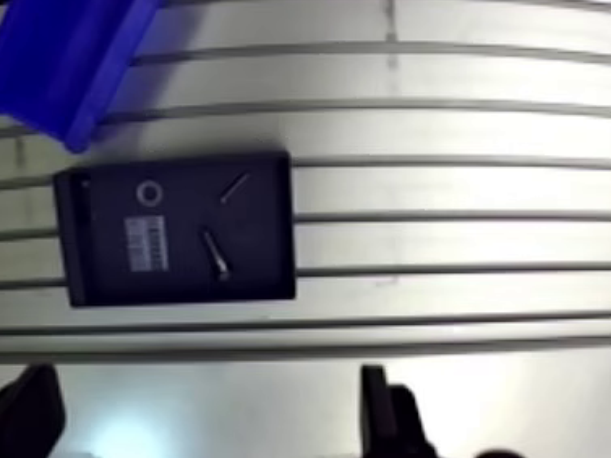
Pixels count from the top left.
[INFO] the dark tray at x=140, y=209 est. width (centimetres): 13
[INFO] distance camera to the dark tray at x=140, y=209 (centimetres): 53
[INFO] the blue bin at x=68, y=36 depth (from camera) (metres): 0.48
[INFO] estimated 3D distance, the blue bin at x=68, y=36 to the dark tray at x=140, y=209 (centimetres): 17
